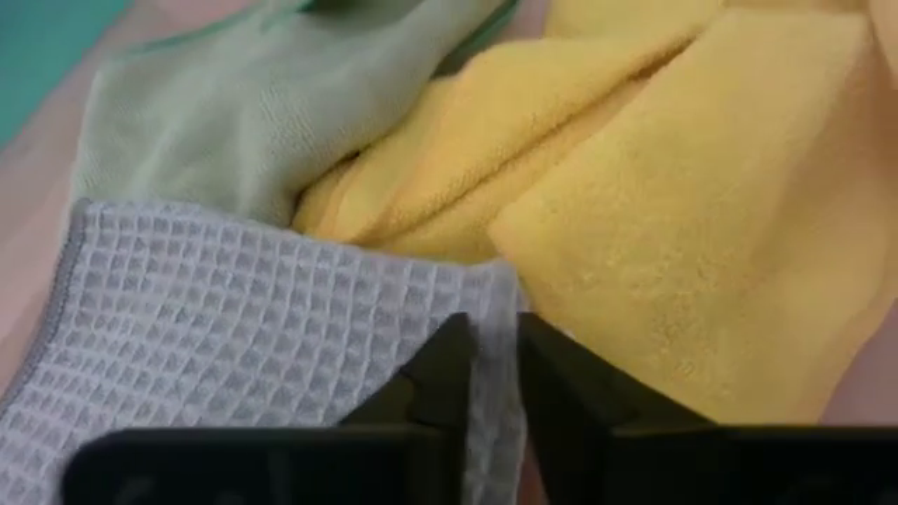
Left/right direction to push the grey cloth at pixel <229, 323> to the yellow terry towel at pixel <650, 153>: right.
The grey cloth at pixel <229, 323> is the target; the vertical direction the yellow terry towel at pixel <650, 153> needs to travel in the image is down.
